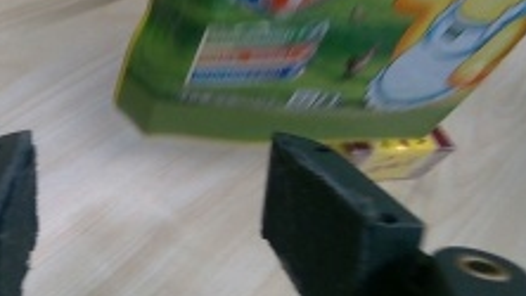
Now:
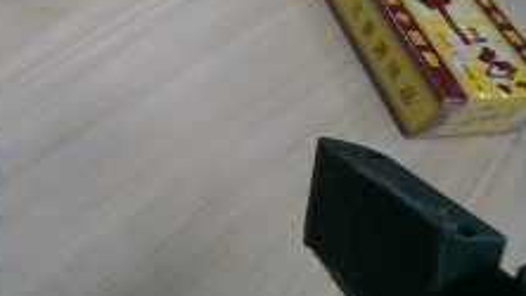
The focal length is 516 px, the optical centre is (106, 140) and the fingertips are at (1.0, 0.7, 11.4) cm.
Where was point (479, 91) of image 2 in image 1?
[382, 143]
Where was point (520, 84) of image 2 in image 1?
[415, 138]
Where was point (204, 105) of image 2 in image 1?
[151, 152]
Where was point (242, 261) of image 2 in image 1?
[182, 291]
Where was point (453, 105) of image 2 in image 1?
[361, 155]
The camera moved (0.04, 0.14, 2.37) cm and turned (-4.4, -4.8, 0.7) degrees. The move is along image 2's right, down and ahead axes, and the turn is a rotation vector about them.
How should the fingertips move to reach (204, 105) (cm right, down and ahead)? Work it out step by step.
Same point in image 1: (151, 152)
Lens distortion: small
Corrected for the turn = (151, 152) rotated by (4.4, 4.8, -0.7) degrees = (195, 111)
Disparity in x = 195 - 204 = -9 px, too small to triangulate
Estimated depth ≈ 19.3 cm
Right of the camera = (x - centre x) × depth / focal length = (204 - 106) × 19.3 / 516 = 3.7 cm
Down from the camera = (y - centre y) × depth / focal length = (105 - 140) × 19.3 / 516 = -1.3 cm
From the fingertips = (right, down, depth) - fingertips = (3.7, -1.3, 19.3) - (1.0, 0.7, 11.4) = (2.7, -2.0, 7.9) cm
Between the fingers? no
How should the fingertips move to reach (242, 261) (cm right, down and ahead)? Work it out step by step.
Same point in image 1: (182, 291)
Lens distortion: small, but the shift is too small to rely on once the turn is undone
Estimated depth ≈ 16.0 cm
Right of the camera = (x - centre x) × depth / focal length = (242 - 106) × 16.0 / 516 = 4.2 cm
Down from the camera = (y - centre y) × depth / focal length = (261 - 140) × 16.0 / 516 = 3.8 cm
From the fingertips = (right, down, depth) - fingertips = (4.2, 3.8, 16.0) - (1.0, 0.7, 11.4) = (3.2, 3.1, 4.6) cm
Between the fingers? no
